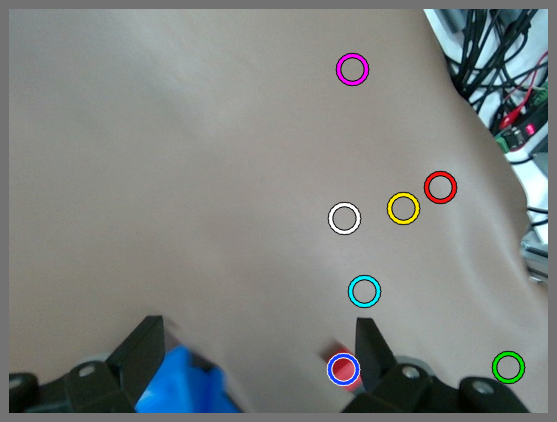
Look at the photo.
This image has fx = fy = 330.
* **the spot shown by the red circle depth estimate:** 448 millimetres
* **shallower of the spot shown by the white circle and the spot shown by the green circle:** The spot shown by the white circle
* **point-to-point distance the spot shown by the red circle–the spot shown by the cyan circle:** 176 millimetres
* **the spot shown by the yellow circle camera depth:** 440 millimetres
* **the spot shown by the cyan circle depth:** 448 millimetres
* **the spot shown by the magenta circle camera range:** 394 millimetres
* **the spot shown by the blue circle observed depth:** 404 millimetres
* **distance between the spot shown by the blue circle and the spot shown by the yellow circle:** 222 millimetres
